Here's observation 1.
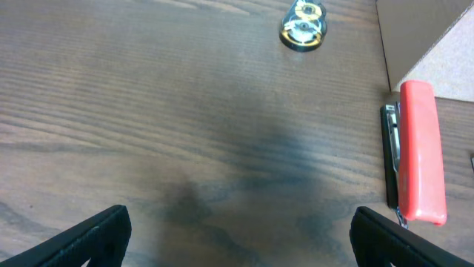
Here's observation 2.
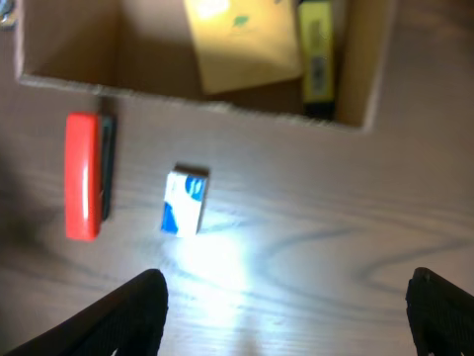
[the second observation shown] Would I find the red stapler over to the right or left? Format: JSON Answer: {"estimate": "left"}
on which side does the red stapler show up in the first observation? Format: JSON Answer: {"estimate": "right"}
